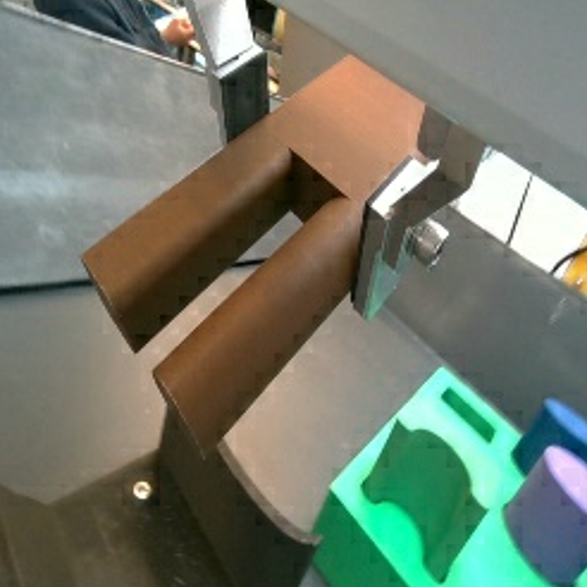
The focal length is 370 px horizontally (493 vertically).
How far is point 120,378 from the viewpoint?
0.298m

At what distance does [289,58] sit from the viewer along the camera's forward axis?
1228 mm

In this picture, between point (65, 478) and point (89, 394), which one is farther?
point (89, 394)

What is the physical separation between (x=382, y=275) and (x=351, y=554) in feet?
0.548

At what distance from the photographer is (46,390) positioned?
26.5 centimetres

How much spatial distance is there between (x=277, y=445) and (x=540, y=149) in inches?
11.17

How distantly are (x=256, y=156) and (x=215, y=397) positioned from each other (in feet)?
0.239

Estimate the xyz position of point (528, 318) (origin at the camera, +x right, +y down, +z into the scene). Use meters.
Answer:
(0.309, 0.025, 0.491)

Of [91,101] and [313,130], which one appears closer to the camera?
[313,130]

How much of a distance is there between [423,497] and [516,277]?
361 mm

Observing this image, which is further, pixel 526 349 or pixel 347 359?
pixel 526 349

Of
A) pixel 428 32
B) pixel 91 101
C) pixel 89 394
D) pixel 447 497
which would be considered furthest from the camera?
pixel 91 101

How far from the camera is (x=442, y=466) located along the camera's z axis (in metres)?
0.228

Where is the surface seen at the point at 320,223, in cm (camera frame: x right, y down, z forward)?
(0.9, -1.8, 12.7)

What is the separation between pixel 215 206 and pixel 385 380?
0.364 m

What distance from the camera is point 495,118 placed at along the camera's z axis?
6.5 cm

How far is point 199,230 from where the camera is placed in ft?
0.411

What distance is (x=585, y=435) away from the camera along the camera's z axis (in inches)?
11.97

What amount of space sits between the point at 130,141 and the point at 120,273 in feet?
1.134

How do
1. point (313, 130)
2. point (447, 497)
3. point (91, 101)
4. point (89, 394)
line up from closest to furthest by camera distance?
point (313, 130) → point (447, 497) → point (89, 394) → point (91, 101)

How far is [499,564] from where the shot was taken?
9.69 inches

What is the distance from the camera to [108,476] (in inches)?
9.14

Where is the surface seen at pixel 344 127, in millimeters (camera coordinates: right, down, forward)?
(21, -50, 149)
